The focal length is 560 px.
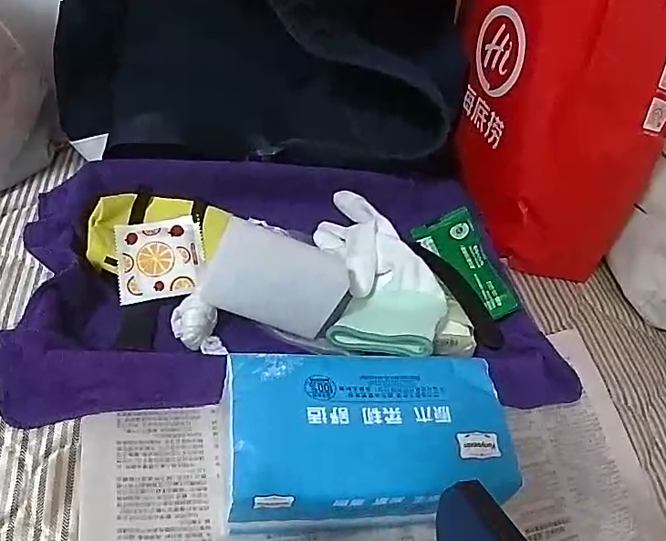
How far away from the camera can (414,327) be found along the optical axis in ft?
1.207

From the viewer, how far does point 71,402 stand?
0.984ft

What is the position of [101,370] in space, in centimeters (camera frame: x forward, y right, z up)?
(29.7, -13.1, -5.7)

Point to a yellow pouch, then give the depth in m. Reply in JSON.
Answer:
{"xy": [123, 219], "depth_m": 0.399}

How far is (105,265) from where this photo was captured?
0.371 meters

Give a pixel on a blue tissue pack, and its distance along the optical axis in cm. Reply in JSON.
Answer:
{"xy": [363, 444], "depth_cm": 26.7}

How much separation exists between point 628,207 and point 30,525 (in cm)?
51.2

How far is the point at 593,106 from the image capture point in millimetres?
382

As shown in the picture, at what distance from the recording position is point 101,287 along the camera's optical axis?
14.50 inches

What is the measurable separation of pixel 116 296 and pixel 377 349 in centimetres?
18.3

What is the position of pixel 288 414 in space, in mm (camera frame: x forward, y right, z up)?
(270, -21, -71)

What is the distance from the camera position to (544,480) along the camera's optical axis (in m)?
0.340

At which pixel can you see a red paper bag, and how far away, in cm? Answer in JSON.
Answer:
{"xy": [568, 84], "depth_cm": 38.2}

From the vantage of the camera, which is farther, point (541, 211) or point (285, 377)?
point (541, 211)

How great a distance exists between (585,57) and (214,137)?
307 millimetres

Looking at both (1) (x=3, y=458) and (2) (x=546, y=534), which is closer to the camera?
(1) (x=3, y=458)

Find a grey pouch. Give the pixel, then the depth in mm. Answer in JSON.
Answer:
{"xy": [276, 282], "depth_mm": 344}

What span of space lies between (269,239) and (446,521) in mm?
255

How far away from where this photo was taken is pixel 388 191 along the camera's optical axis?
492 mm

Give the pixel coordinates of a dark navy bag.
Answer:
(258, 0)

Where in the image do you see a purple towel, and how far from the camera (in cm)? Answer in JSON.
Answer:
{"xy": [68, 367], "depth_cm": 29.0}

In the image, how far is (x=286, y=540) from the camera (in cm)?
27.8

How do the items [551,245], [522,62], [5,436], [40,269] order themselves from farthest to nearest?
[551,245]
[522,62]
[40,269]
[5,436]
